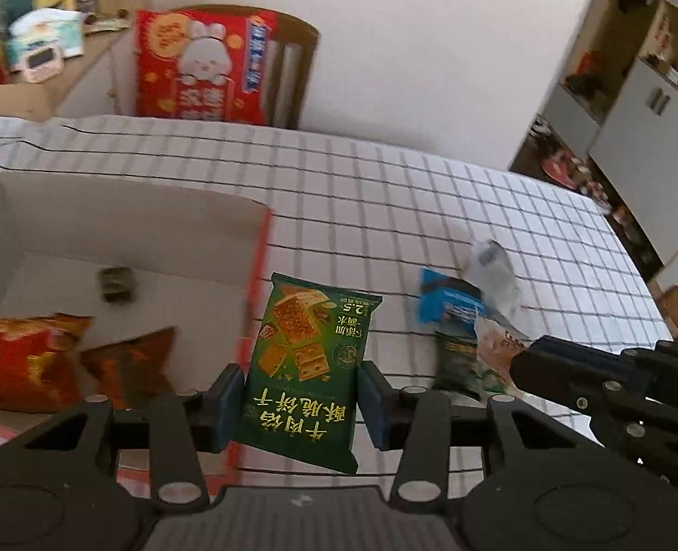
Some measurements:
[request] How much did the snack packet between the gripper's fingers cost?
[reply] I can't tell what it cost from the photo.
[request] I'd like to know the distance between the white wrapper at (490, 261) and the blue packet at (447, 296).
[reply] 4.1 inches
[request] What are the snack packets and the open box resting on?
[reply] A table with a checked cloth
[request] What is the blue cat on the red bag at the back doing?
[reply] The animal pictured on the red bag is a white rabbit, not a blue cat.
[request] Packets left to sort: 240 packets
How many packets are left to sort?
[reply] 240 packets
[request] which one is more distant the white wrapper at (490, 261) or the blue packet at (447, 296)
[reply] the white wrapper
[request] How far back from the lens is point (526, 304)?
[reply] 18.1 inches
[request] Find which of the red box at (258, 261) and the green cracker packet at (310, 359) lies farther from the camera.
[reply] the red box
